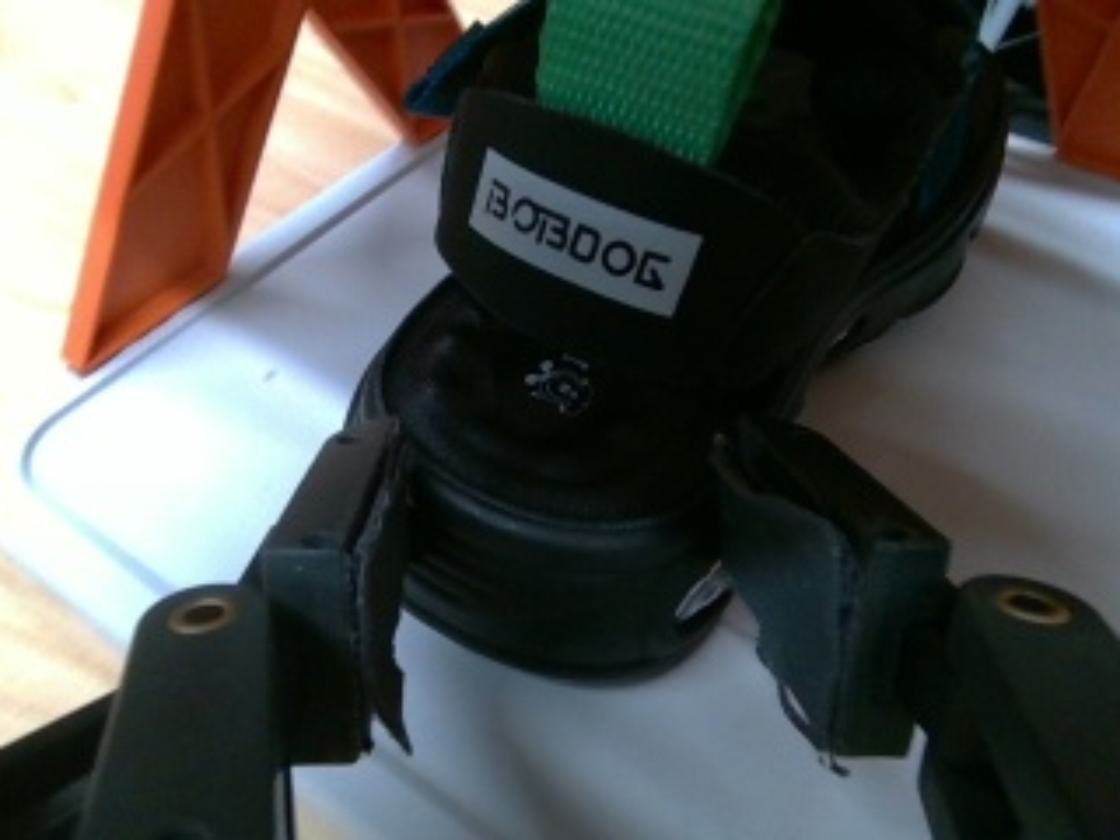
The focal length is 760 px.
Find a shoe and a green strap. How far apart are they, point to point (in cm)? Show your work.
Shoe: at (834, 246), depth ≈ 9.5 cm
Green strap: at (649, 61), depth ≈ 8.6 cm
Offset across the image ≈ 3.1 cm
Depth offset = 9.5 - 8.6 = 0.9 cm
Straight-line distance = √(offset across the image² + depth offset²) = √(3.1² + 0.9²) = 3.2 cm
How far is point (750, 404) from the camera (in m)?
0.102
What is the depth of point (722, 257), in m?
0.091
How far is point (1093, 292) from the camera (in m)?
0.193
